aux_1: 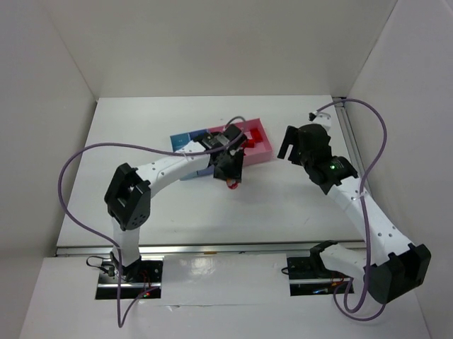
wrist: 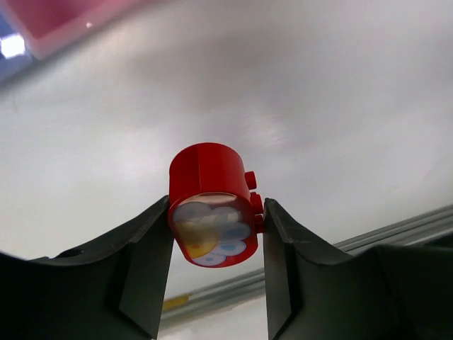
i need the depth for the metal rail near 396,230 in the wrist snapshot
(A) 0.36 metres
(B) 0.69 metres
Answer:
(A) 0.36 metres
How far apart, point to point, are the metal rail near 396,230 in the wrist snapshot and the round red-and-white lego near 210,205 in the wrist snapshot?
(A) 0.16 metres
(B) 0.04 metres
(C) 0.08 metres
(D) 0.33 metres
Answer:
(D) 0.33 metres
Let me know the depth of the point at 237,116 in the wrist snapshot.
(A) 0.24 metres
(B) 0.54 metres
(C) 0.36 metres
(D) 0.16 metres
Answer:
(A) 0.24 metres
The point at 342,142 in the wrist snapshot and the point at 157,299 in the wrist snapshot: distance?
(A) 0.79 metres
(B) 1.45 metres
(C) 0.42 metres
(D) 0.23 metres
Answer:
(D) 0.23 metres
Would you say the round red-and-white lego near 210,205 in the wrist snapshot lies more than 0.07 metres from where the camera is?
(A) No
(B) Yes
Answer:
(B) Yes
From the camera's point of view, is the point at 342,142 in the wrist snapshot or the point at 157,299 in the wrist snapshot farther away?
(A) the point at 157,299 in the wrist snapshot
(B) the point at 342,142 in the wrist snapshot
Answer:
(B) the point at 342,142 in the wrist snapshot
